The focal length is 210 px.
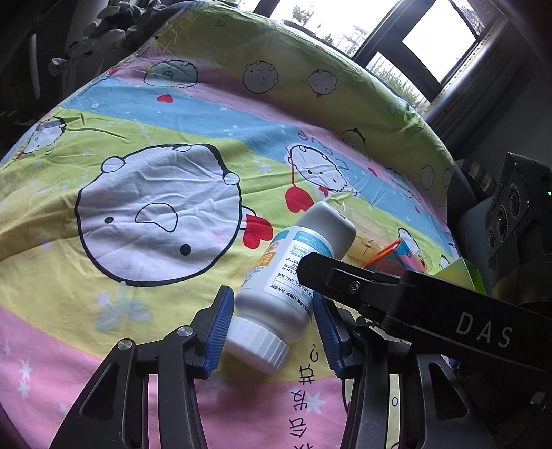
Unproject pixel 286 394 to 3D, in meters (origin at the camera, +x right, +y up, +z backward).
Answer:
(0.008, -0.110, -0.119)

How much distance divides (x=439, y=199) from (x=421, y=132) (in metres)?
0.246

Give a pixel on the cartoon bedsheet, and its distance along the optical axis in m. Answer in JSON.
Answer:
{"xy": [145, 114], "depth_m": 0.203}

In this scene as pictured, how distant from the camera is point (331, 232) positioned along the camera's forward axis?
0.167m

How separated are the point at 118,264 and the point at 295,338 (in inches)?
5.04

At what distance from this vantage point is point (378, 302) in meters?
0.062

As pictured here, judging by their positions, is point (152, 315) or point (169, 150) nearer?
point (152, 315)

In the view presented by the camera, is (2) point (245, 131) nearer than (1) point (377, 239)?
No

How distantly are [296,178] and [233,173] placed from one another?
0.274ft

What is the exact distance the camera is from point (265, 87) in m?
0.367

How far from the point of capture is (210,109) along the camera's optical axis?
0.890ft

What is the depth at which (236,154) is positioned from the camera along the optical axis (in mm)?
233

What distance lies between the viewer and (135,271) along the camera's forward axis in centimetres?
12.3

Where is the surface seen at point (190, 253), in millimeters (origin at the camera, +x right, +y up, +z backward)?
(-62, -13, -150)

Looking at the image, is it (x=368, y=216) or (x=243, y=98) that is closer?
(x=368, y=216)

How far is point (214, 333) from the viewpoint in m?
0.081

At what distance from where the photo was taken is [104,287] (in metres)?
0.106

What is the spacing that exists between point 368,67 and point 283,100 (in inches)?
38.85
